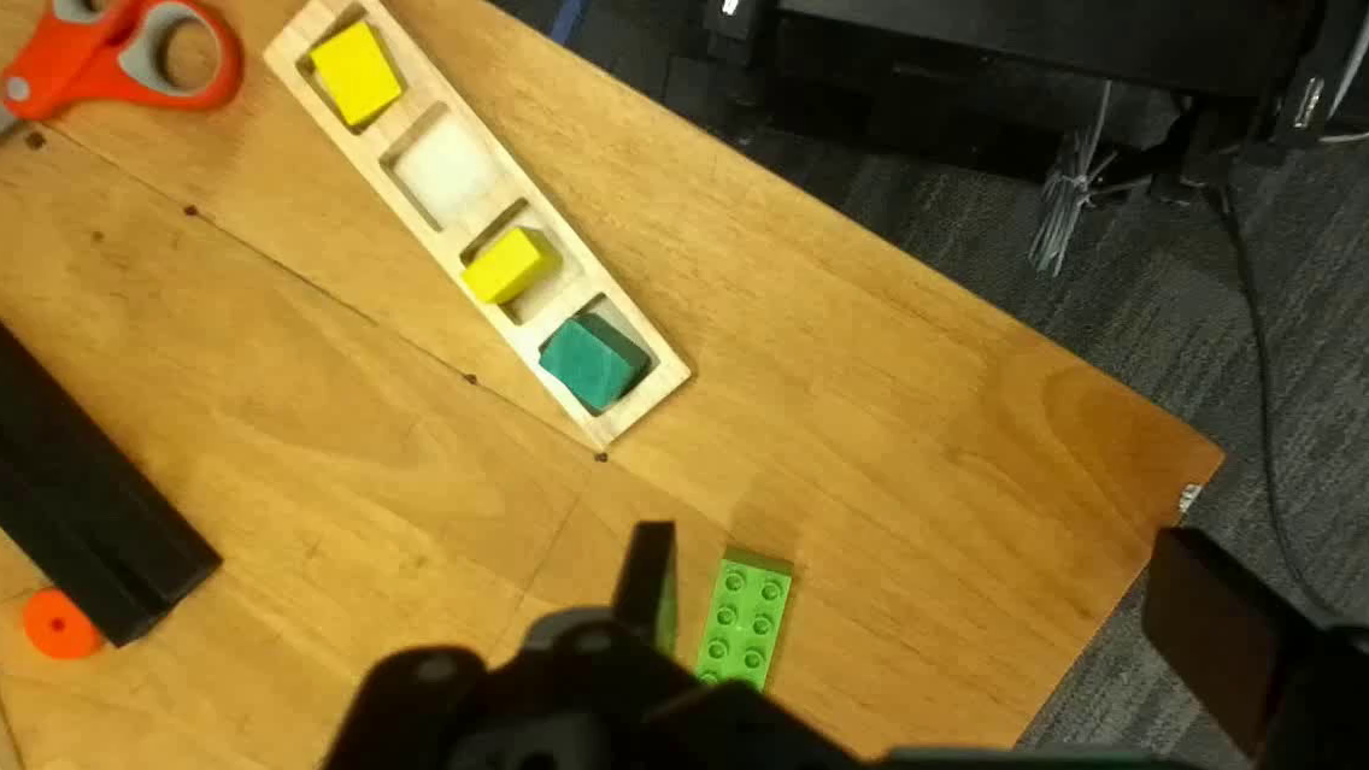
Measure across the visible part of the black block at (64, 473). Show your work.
Real size ≈ 6.7 cm
Opposite edges: (3, 531), (107, 434)
Apparent size = √((107 - 3)² + (531 - 434)²) = 142 px
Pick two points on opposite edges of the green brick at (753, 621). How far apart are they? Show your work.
Real size ≈ 3.2 cm
Opposite edges: (708, 611), (781, 628)
Apparent size = √((781 - 708)² + (628 - 611)²) = 75 px
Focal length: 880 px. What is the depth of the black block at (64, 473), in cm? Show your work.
Depth = focal length · real size / apparent size = 880 · 6.7 / 142 = 41.5 cm
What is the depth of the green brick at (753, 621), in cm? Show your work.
Depth = focal length · real size / apparent size = 880 · 3.2 / 75 = 37.5 cm
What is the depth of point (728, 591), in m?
0.380
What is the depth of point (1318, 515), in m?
1.256
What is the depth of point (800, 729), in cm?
9.1
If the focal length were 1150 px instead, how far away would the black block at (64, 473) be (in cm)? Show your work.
Depth = focal length · real size / apparent size = 1150 · 6.7 / 142 = 54.3 cm
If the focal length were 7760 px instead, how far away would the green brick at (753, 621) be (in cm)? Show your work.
Depth = focal length · real size / apparent size = 7760 · 3.2 / 75 = 331.1 cm
